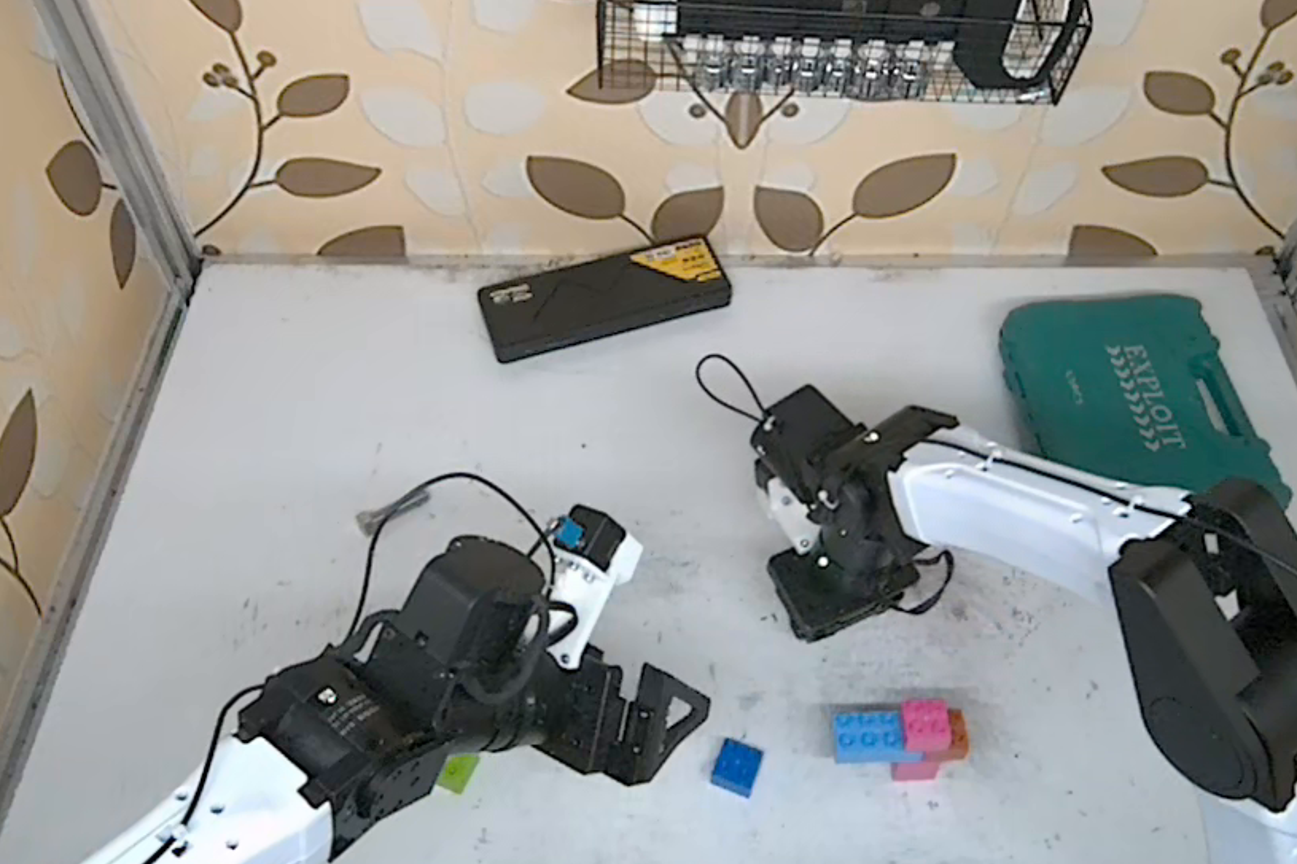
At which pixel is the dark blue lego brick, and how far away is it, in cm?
(737, 764), 88.0 cm
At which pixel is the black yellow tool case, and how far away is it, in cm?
(568, 304), 117.0 cm
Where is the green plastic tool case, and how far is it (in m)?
(1141, 387), 1.058 m
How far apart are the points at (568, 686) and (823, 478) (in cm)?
20.8
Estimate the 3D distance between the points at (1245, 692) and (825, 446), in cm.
32.7
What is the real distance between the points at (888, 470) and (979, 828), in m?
0.333
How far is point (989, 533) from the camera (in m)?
0.654
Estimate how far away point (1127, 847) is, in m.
0.862
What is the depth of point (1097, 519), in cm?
58.5
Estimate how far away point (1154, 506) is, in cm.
57.8
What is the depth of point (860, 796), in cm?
88.2
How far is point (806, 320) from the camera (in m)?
1.175
